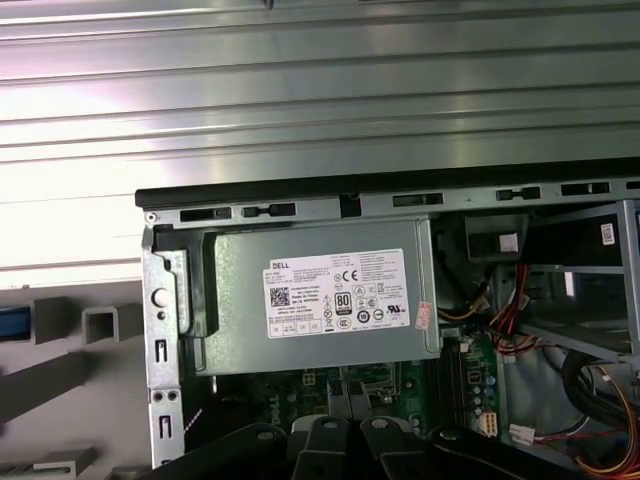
the point at (x=458, y=407) distance to camera (cm): 35
the point at (x=58, y=191) → the point at (x=474, y=213) length (cm): 37
the point at (x=451, y=48) depth value (cm): 39
depth reading for the point at (x=474, y=213) (cm): 22
estimated depth of the point at (x=604, y=74) (cm): 39
